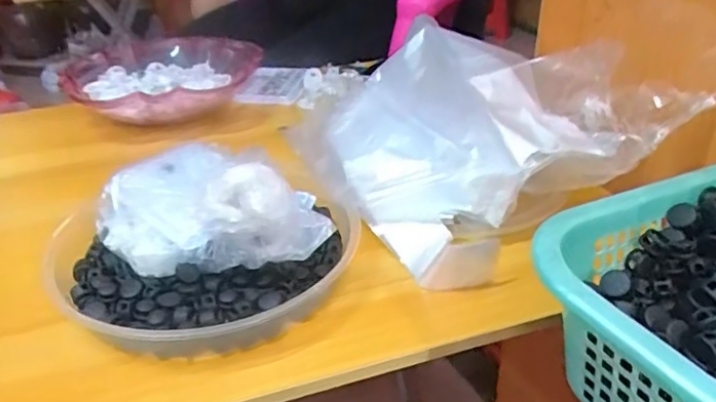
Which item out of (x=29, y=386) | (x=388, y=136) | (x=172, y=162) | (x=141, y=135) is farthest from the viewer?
(x=141, y=135)

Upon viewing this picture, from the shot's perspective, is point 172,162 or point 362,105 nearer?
point 172,162

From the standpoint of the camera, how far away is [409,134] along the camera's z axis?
56.7 centimetres

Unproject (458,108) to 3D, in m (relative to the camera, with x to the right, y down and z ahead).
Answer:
(0.093, -0.086, 0.552)

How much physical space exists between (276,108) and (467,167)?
0.337 metres

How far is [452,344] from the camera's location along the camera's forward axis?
40.3 centimetres

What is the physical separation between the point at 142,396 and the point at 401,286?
0.198m

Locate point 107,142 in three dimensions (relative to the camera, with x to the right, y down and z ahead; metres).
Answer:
(-0.302, -0.071, 0.698)

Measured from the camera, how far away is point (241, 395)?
0.362 metres

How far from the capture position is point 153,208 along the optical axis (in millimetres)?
442

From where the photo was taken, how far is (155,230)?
435 mm

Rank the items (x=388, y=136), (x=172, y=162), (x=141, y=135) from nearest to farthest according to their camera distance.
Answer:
1. (x=172, y=162)
2. (x=388, y=136)
3. (x=141, y=135)

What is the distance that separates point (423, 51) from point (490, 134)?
13.2 centimetres

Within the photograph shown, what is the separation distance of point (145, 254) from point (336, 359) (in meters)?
0.159

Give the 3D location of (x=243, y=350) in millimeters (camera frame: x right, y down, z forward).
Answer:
(-77, 101, 395)

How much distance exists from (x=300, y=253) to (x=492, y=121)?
0.710 feet

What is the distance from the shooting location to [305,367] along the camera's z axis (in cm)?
38.1

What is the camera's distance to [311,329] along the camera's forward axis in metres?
0.412

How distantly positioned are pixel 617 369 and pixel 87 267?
1.218 feet

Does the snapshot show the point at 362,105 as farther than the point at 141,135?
No

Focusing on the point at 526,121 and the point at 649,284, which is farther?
the point at 526,121

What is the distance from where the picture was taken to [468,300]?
438 millimetres

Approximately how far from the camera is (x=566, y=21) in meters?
0.643
